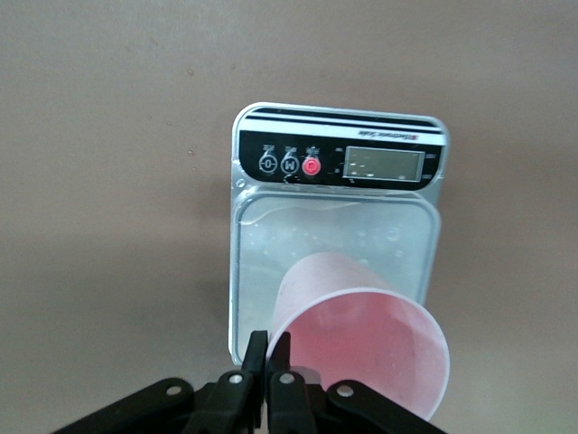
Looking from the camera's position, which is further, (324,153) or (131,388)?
(131,388)

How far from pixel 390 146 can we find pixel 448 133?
0.056 metres

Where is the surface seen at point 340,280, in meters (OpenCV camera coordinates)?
(0.022, 0.028, 0.162)

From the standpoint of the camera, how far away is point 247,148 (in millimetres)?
231

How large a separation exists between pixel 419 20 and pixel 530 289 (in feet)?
0.816

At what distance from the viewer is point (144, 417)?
97 mm

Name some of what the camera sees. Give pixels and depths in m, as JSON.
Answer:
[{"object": "pale pink plastic cup", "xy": [366, 339], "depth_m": 0.206}, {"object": "silver digital scale", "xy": [337, 194], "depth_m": 0.233}]

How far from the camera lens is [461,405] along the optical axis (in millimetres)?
352

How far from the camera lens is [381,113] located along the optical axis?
0.229 metres

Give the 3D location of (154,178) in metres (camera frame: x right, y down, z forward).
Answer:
(-0.098, -0.030, 0.250)

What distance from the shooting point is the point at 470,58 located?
0.797 feet

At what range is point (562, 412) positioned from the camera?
0.369 metres

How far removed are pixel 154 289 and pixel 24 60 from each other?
0.177 meters

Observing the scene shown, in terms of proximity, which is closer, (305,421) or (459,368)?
(305,421)

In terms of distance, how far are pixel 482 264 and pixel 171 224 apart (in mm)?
259

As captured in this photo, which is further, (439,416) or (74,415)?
(439,416)

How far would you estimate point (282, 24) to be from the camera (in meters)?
0.226

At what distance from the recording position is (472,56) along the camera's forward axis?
24.3 centimetres
